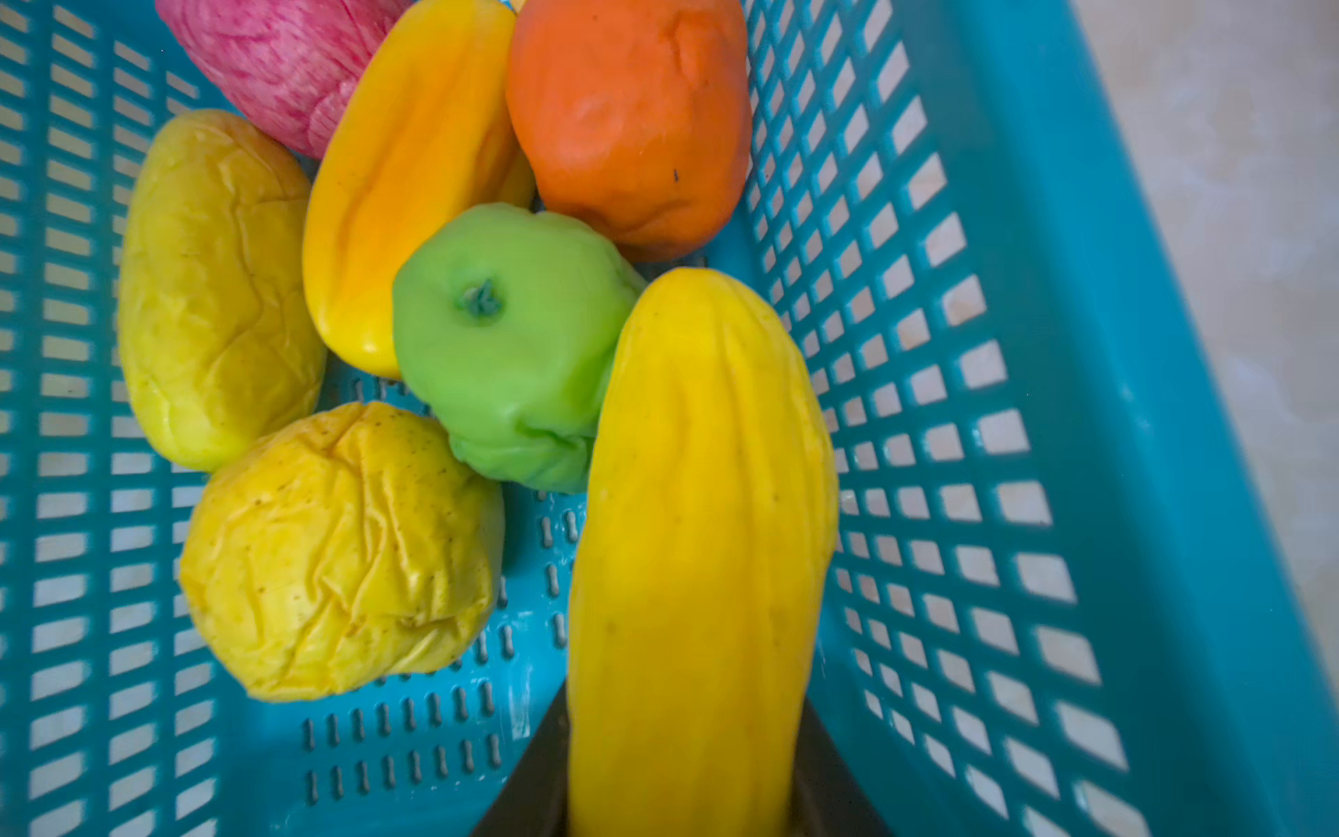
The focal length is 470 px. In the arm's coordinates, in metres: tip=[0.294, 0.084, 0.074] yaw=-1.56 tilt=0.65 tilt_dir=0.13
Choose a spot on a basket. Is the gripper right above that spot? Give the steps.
Basket: at (1067, 675)
Spot straight below the gripper: (670, 670)
Gap right in the image ≈ 0.063 m
Gap up in the image ≈ 0.006 m
Image right, in the arm's axes = (cos(yaw), sin(yaw)) = (cos(-1.56), sin(-1.56)) = (0.011, -1.000)
Image up, in the arm's axes = (-sin(yaw), cos(yaw)) = (1.000, 0.011)
Move = gap right × image right + gap up × image up = 0.063 × (0.011, -1.000) + 0.006 × (1.000, 0.011) = (0.007, -0.063) m
Goal = tip + move = (0.294, 0.084) + (0.007, -0.063) = (0.301, 0.021) m
Length of the move = √(0.007² + (-0.063)²) = 0.063 m
Lined up (within 0.02 m)? 0.063 ≥ 0.02, so no
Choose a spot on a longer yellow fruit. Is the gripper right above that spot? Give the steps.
Longer yellow fruit: at (708, 538)
Spot straight below the gripper: (670, 670)
Gap right in the image ≈ 0.009 m
Gap up in the image ≈ 0.028 m
Image right, in the arm's axes = (cos(yaw), sin(yaw)) = (cos(-1.56), sin(-1.56)) = (0.011, -1.000)
Image up, in the arm's axes = (-sin(yaw), cos(yaw)) = (1.000, 0.011)
Move = gap right × image right + gap up × image up = 0.009 × (0.011, -1.000) + 0.028 × (1.000, 0.011) = (0.028, -0.009) m
Goal = tip + move = (0.294, 0.084) + (0.028, -0.009) = (0.322, 0.075) m
Length of the move = √(0.028² + (-0.009)²) = 0.029 m
Lined up (within 0.02 m)? 0.029 ≥ 0.02, so no
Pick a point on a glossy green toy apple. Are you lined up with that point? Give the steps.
Glossy green toy apple: at (518, 291)
Spot straight below the gripper: (670, 670)
Gap right in the image ≈ -0.030 m
Gap up in the image ≈ 0.071 m
Image right, in the arm's axes = (cos(yaw), sin(yaw)) = (cos(-1.56), sin(-1.56)) = (0.011, -1.000)
Image up, in the arm's axes = (-sin(yaw), cos(yaw)) = (1.000, 0.011)
Move = gap right × image right + gap up × image up = -0.030 × (0.011, -1.000) + 0.071 × (1.000, 0.011) = (0.071, 0.031) m
Goal = tip + move = (0.294, 0.084) + (0.071, 0.031) = (0.365, 0.115) m
Length of the move = √(0.071² + 0.031²) = 0.077 m
Lined up (within 0.02 m)? 0.077 ≥ 0.02, so no
